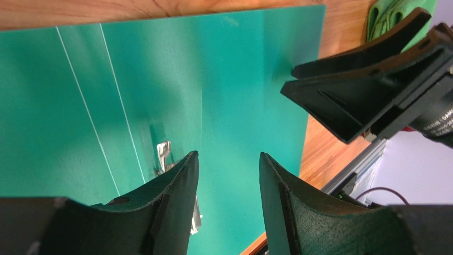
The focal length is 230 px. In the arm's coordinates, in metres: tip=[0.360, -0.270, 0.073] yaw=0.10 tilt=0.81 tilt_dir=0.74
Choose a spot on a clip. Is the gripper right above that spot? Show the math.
Clip: at (164, 151)
Spot straight below the gripper: (182, 128)
Offset right in the image ≈ -0.019 m
Offset up in the image ≈ -0.015 m
Image right, in the arm's axes = (cos(yaw), sin(yaw)) = (cos(0.10), sin(0.10)) = (0.995, 0.100)
Image up, in the arm's axes = (-sin(yaw), cos(yaw)) = (-0.100, 0.995)
Move = offset right × image right + offset up × image up = -0.019 × (0.995, 0.100) + (-0.015) × (-0.100, 0.995) = (-0.017, -0.017) m
New position = tip + move = (0.360, -0.270) + (-0.017, -0.017) = (0.343, -0.287) m
Length of the move = √((-0.017)² + (-0.017)²) = 0.024 m
Lined up (within 0.02 m)? 0.024 ≥ 0.02, so no
